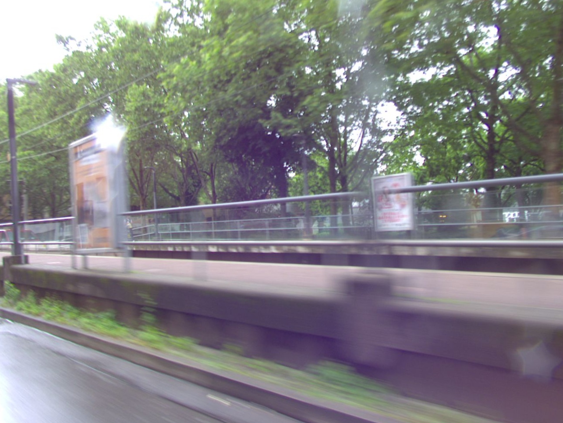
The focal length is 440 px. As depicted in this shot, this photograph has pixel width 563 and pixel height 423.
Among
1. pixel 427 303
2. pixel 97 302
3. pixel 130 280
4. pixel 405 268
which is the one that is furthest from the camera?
pixel 405 268

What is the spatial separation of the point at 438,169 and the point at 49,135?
3326 centimetres

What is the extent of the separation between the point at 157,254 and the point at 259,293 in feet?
5.23

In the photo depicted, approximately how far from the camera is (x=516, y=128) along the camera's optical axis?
3438 centimetres

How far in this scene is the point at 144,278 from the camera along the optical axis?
24.8 ft

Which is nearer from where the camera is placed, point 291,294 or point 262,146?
point 291,294

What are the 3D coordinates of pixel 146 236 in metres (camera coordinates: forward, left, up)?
(25.14, 7.82, -1.41)

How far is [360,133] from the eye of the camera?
378 cm

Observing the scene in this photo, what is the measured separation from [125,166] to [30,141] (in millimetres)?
36731

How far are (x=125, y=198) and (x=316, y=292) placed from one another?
3407mm

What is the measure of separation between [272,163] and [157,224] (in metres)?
18.6

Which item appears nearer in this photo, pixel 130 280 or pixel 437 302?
pixel 437 302

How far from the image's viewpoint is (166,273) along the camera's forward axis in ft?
27.4

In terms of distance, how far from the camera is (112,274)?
341 inches

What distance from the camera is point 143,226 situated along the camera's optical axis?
20.0 feet

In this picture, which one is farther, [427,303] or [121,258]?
[121,258]

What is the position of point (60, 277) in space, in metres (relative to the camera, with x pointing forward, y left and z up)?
(8.58, 4.40, -1.28)

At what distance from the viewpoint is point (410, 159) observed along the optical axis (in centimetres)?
3591

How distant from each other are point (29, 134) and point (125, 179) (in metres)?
37.1

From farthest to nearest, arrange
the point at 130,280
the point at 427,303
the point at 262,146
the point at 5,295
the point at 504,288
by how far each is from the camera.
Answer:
the point at 262,146 > the point at 5,295 > the point at 130,280 > the point at 504,288 > the point at 427,303

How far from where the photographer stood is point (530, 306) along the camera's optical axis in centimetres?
368

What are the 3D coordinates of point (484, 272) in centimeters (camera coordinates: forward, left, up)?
(1176, -544, -159)

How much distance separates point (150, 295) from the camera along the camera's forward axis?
562cm
